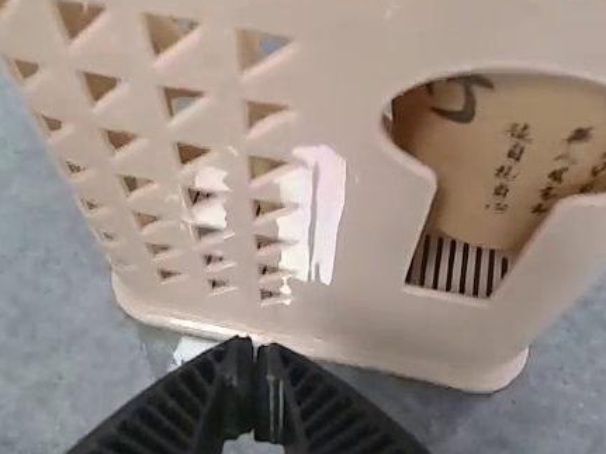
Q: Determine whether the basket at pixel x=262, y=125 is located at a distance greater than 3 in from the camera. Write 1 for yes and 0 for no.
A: 1
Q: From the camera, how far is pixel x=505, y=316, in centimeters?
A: It's roughly 16.6 cm from the lens.
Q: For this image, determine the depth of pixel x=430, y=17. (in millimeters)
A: I'd say 90 mm.
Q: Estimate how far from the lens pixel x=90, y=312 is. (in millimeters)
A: 221 mm, roughly.
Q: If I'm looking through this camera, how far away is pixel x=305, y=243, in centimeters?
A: It's roughly 15.5 cm from the lens.
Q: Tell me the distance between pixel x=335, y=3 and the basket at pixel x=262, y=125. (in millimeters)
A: About 33 mm, straight-line.
